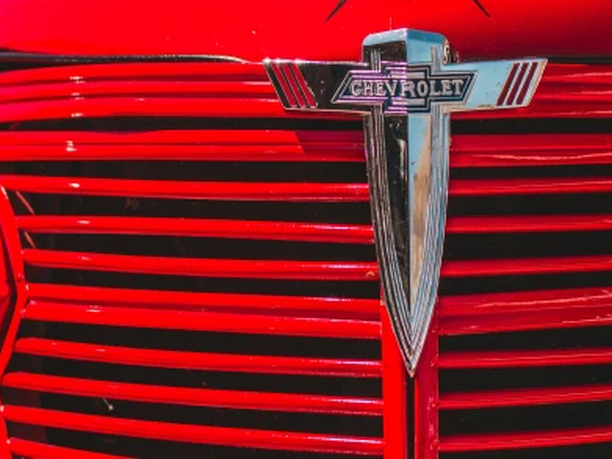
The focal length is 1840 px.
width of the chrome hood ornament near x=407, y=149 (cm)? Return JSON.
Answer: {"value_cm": 22.7}
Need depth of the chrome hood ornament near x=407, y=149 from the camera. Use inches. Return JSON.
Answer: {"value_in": 48.0}
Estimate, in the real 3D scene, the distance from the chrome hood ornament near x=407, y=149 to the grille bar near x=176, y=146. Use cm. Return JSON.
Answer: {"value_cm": 16.7}
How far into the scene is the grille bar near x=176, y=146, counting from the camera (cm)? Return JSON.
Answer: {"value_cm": 126.9}
